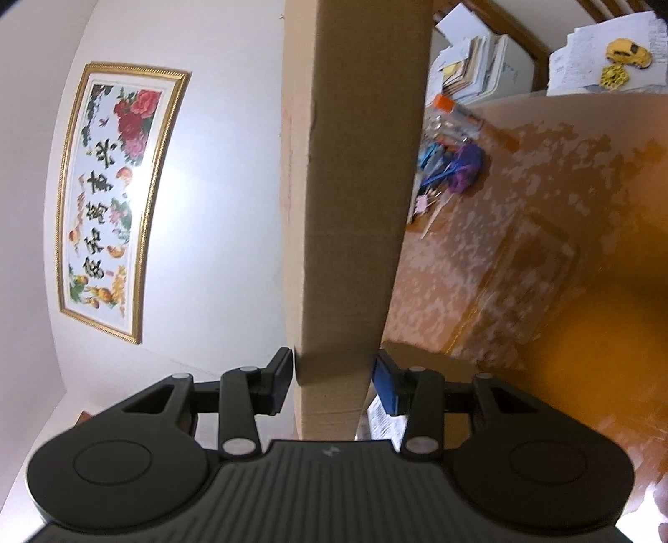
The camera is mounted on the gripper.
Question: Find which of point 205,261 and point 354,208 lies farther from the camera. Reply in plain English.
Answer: As for point 205,261 and point 354,208, the farther away is point 205,261.

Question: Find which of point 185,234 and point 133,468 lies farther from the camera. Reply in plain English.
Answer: As for point 185,234 and point 133,468, the farther away is point 185,234.

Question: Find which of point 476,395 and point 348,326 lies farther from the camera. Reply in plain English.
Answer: As for point 476,395 and point 348,326, the farther away is point 348,326.

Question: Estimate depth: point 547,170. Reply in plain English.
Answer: The image puts point 547,170 at a depth of 22.5 centimeters.

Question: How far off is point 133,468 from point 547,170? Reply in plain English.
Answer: Point 547,170 and point 133,468 are 33.0 centimeters apart.

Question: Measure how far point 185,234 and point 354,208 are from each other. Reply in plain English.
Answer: The Euclidean distance from point 185,234 to point 354,208 measures 133.0 centimeters.

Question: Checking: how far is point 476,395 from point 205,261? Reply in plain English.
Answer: Measured in 3D, the distance from point 476,395 to point 205,261 is 135.9 centimeters.

